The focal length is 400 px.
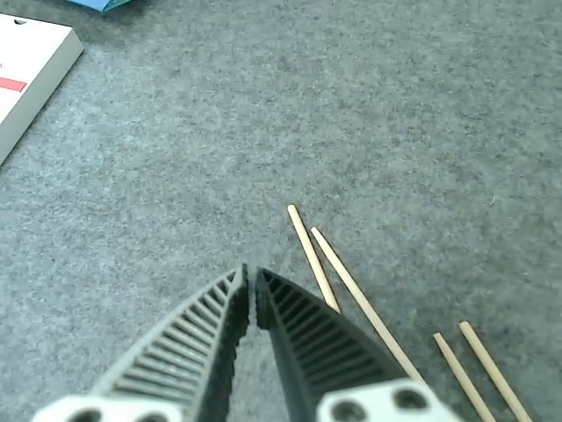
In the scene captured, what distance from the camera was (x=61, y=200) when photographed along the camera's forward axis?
290 millimetres

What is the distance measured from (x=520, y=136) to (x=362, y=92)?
11.9cm

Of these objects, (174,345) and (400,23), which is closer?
(174,345)

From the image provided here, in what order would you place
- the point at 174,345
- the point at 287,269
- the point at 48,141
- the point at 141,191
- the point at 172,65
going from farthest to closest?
the point at 172,65 → the point at 48,141 → the point at 141,191 → the point at 287,269 → the point at 174,345

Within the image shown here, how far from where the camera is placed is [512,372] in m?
0.221

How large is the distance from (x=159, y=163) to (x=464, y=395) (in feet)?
0.814

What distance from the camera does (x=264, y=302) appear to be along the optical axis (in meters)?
0.122

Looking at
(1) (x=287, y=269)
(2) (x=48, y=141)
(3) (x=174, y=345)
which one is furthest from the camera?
(2) (x=48, y=141)

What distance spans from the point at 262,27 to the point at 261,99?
0.083m

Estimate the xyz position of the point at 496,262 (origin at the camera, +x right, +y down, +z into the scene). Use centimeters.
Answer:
(13.6, 3.2, 24.9)

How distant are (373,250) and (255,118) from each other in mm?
138

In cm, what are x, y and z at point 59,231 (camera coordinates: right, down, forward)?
(-15.4, 1.4, 27.9)

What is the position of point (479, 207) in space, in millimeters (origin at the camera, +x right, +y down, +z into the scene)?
(134, -3, 266)

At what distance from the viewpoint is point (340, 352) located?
91mm

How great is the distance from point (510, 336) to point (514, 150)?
5.21 inches

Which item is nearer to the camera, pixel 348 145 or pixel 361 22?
pixel 348 145

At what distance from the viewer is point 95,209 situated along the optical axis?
28.5 cm

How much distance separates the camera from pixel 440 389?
21.9cm

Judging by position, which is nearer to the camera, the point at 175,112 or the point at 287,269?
the point at 287,269

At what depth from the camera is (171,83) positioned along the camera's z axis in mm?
333

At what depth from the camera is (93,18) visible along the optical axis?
14.81 inches

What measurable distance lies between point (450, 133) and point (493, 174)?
0.141 ft

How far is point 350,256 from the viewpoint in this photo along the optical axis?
0.843 feet
